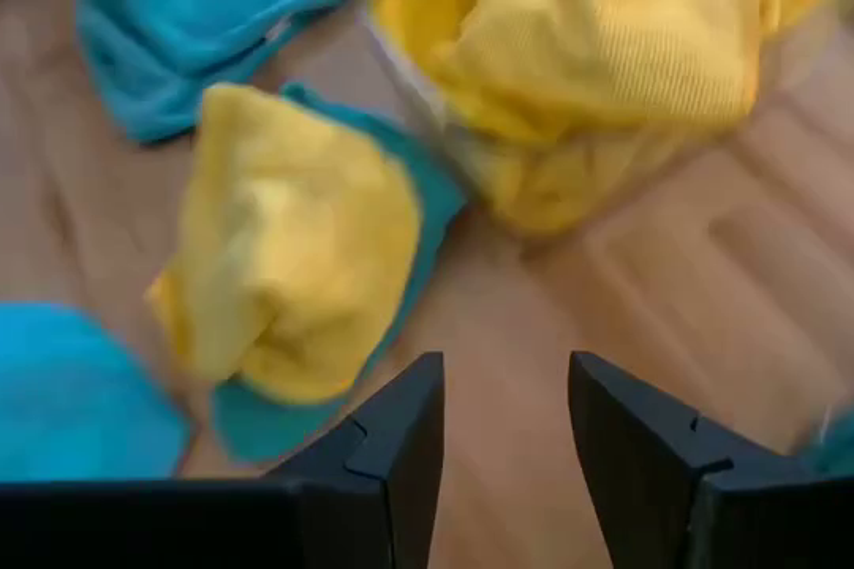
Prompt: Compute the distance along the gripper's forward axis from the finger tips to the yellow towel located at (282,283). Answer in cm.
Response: 9.9 cm

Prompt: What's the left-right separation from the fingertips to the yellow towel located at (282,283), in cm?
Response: 8.4 cm left

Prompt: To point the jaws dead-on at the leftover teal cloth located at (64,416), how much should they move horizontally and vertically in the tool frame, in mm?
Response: 220 mm left; 101 mm down

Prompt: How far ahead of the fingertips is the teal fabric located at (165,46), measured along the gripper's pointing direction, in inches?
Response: 11.3 in

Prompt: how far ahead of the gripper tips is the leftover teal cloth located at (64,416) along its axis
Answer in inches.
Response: 5.0 in

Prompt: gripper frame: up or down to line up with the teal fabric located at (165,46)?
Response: Up

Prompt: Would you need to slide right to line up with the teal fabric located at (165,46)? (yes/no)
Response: No

